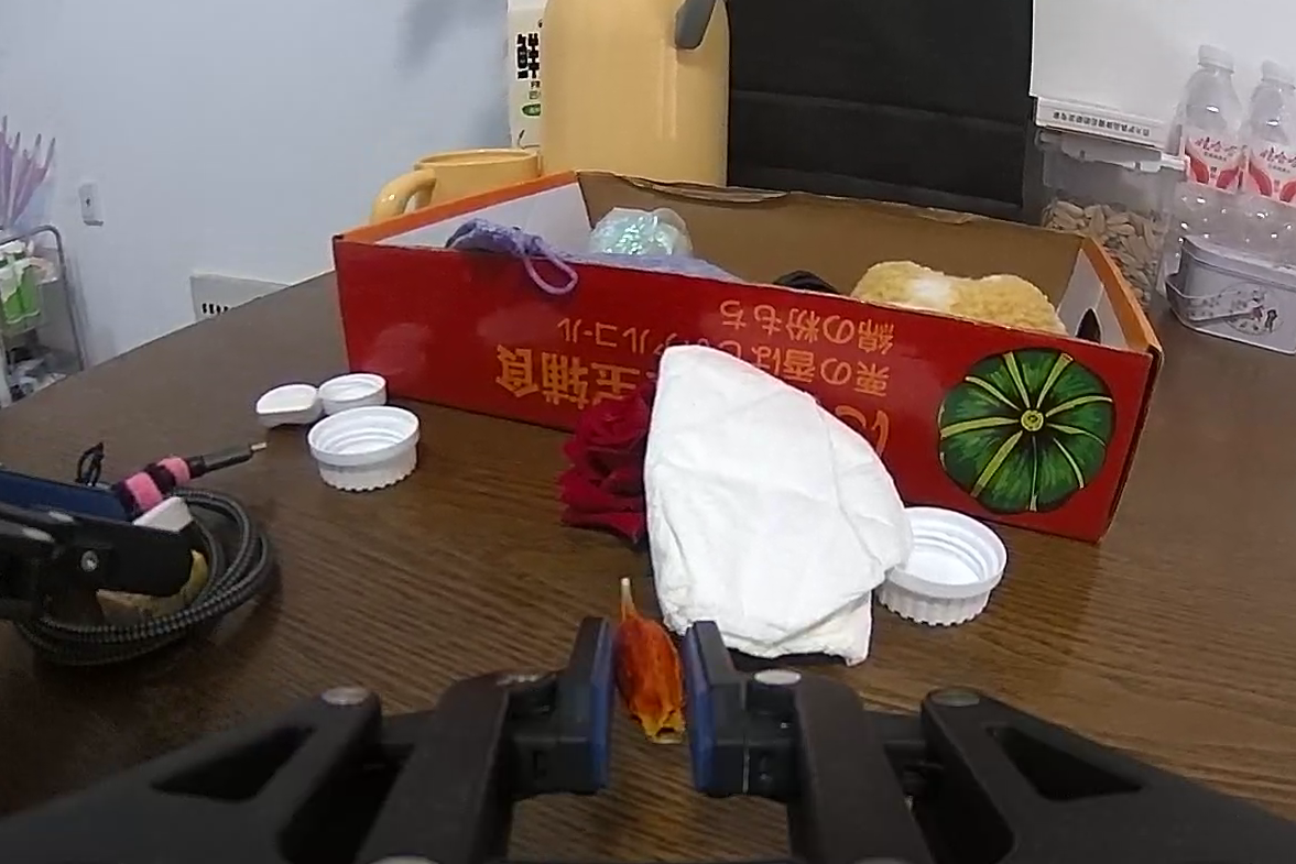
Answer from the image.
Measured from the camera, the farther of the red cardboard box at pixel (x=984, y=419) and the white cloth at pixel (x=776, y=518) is the red cardboard box.
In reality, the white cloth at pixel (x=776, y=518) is seven centimetres wide.
